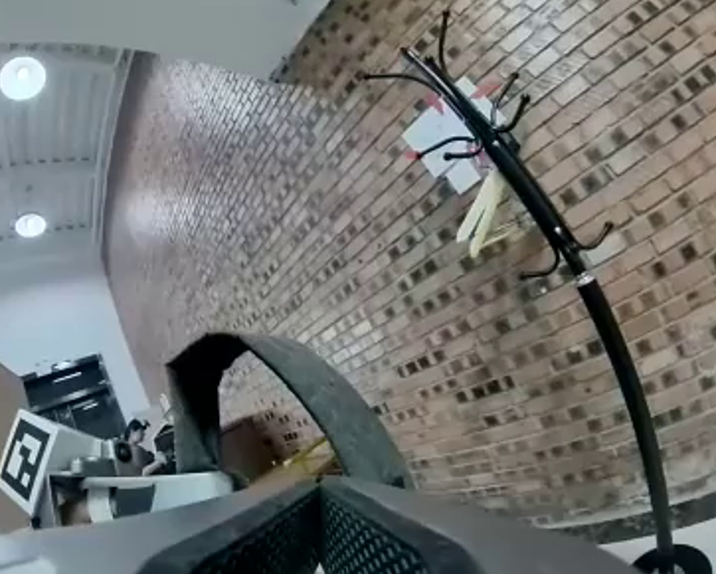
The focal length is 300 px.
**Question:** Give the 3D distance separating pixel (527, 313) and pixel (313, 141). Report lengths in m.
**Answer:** 1.139

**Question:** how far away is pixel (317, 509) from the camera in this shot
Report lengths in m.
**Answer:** 0.087

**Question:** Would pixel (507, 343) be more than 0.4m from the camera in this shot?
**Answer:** yes

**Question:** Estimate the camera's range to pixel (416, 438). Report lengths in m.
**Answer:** 1.197

